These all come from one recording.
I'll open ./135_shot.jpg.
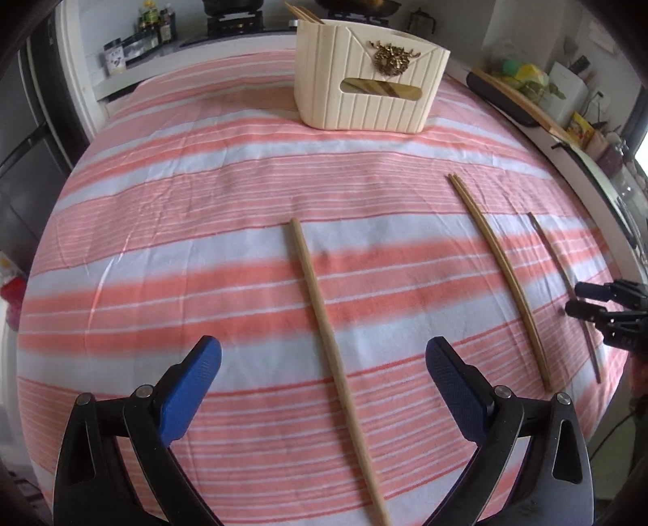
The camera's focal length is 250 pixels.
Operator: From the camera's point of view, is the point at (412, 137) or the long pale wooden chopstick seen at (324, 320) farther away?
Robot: The point at (412, 137).
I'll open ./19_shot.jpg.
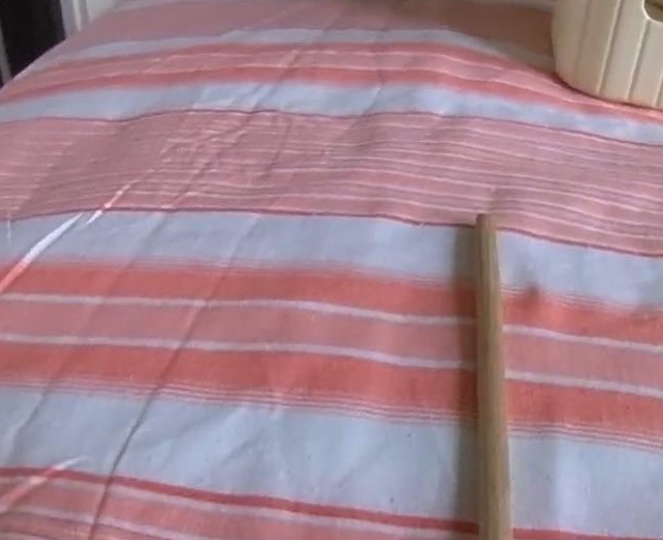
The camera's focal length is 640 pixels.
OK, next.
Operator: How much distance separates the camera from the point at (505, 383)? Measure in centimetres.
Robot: 15.7 cm.
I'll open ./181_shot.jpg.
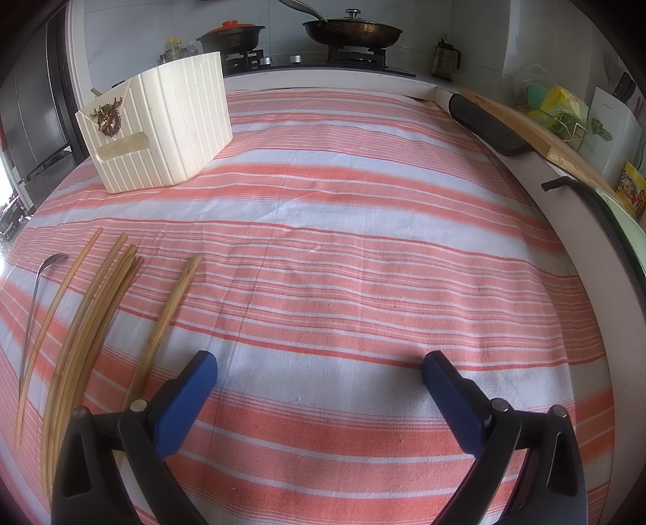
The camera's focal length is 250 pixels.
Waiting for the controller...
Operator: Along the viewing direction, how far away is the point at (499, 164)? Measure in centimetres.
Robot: 24.9 cm.
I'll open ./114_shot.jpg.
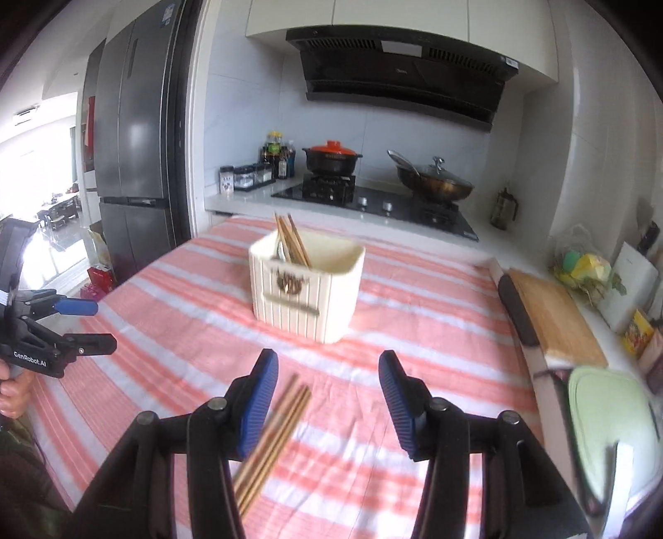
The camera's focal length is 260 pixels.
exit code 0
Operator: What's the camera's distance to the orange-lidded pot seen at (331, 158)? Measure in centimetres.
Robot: 88.9 cm.
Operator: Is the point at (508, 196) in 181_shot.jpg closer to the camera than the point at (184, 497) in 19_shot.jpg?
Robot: No.
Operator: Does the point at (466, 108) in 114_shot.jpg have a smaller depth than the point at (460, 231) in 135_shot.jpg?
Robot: No.
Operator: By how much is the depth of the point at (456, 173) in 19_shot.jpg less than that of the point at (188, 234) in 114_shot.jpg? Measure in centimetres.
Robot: 65.6 cm.
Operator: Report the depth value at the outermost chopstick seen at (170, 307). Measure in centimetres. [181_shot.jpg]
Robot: 12.3 cm.
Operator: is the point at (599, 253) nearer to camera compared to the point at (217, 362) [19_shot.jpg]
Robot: No.
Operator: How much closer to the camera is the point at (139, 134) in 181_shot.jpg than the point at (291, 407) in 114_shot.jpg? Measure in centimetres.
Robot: 13.9 cm.
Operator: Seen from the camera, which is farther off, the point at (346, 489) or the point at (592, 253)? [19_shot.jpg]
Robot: The point at (592, 253).
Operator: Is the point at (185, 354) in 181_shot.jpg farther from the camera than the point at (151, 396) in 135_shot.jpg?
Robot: Yes.
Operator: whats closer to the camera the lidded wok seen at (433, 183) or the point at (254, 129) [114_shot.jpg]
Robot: The lidded wok seen at (433, 183).
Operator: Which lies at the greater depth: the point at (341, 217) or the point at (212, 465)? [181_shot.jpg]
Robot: The point at (341, 217).
